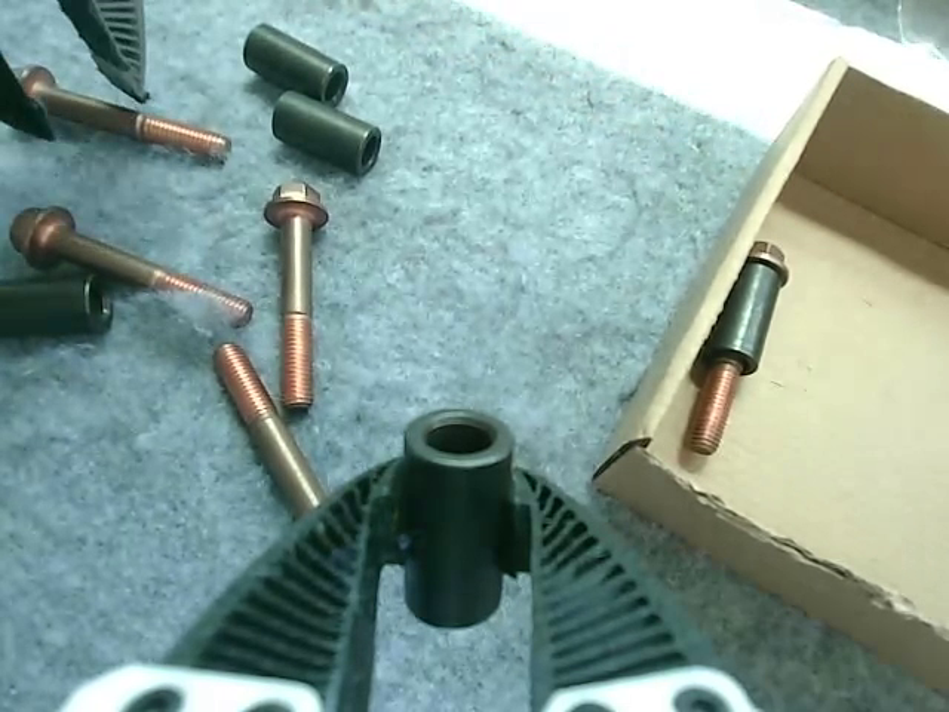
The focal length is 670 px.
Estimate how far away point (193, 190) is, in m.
0.232
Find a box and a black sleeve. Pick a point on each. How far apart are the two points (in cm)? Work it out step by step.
Box: at (891, 488), depth ≈ 21.3 cm
Black sleeve: at (454, 519), depth ≈ 11.1 cm
Offset across the image ≈ 13.4 cm
Depth offset = 21.3 - 11.1 = 10.2 cm
Distance = √(offset across the image² + depth offset²) = √(13.4² + 10.2²) = 16.8 cm
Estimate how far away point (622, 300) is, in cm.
23.1
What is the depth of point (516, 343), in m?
0.221
